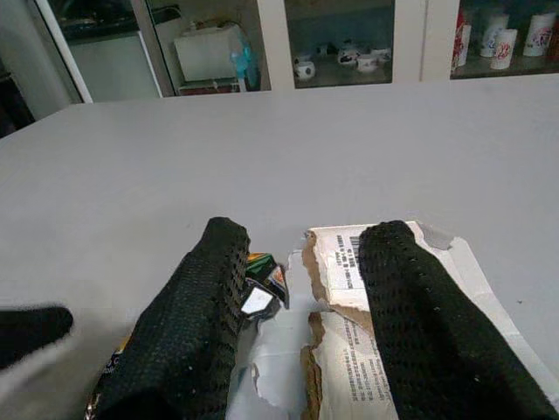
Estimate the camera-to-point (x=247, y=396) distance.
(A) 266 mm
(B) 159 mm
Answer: (B)
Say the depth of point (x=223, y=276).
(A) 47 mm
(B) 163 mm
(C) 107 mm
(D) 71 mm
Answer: (D)
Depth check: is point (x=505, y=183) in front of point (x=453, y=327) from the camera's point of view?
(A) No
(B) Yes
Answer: (A)
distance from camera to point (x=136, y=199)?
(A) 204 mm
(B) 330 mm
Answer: (B)
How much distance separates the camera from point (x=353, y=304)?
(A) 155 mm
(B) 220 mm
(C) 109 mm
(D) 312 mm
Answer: (A)
